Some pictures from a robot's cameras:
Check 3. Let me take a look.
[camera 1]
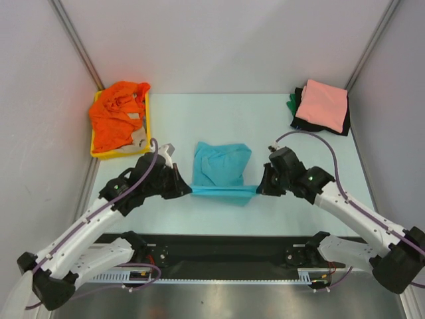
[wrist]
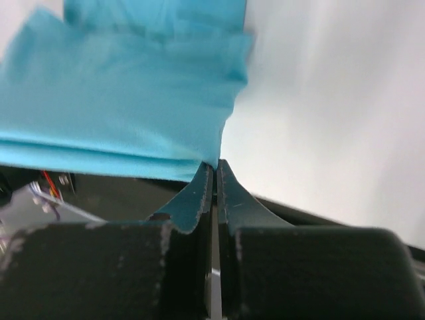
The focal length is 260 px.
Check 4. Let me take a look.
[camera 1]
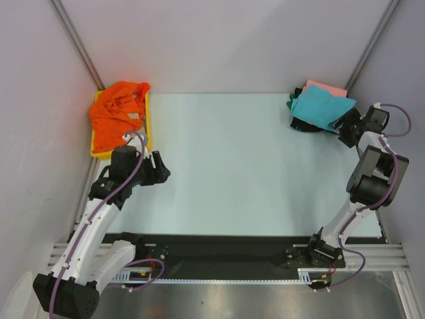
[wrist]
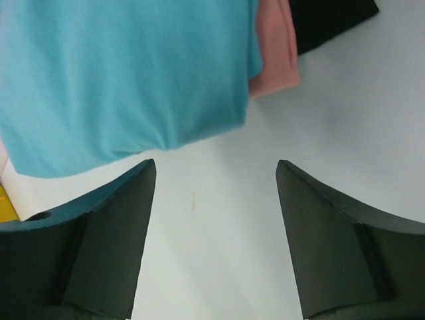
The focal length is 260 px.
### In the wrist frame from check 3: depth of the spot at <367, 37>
around 21.3 centimetres

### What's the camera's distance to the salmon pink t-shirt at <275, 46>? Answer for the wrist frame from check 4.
around 17.8 centimetres

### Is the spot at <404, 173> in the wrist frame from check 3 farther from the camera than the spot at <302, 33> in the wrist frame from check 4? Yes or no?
yes

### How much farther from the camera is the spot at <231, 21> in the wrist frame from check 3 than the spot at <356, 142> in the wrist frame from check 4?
3.9 centimetres

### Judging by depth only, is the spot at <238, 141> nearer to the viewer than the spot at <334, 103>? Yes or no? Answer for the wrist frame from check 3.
no

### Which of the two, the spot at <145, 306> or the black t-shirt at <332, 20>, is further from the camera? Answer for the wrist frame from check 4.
the spot at <145, 306>

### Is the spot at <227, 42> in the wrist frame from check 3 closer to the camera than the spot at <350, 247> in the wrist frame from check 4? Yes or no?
no

